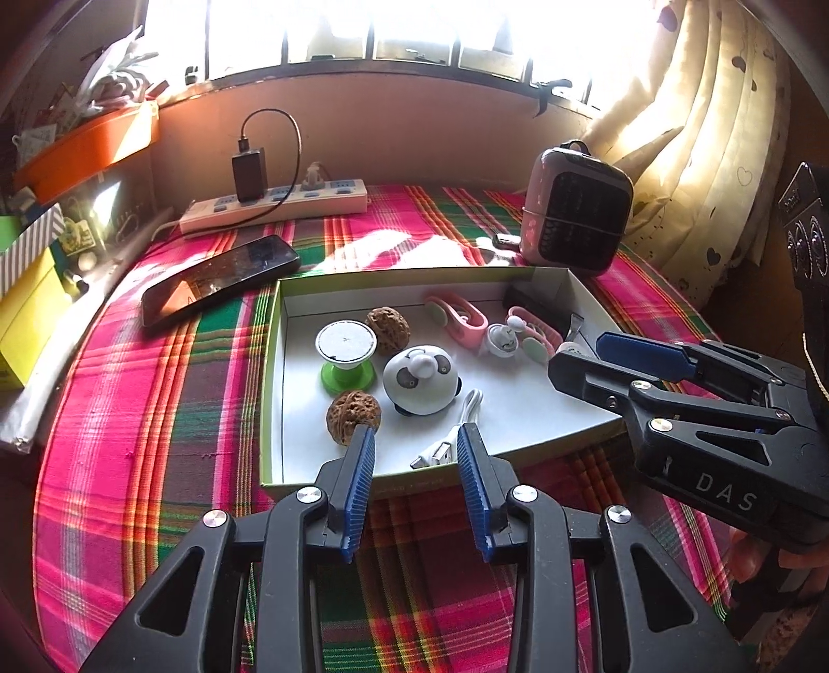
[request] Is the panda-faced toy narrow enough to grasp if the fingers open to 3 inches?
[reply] Yep.
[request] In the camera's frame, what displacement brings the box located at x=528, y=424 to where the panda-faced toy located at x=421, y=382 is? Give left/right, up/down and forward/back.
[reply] 2.6 inches to the left, then 1.1 inches up, then 0.3 inches back.
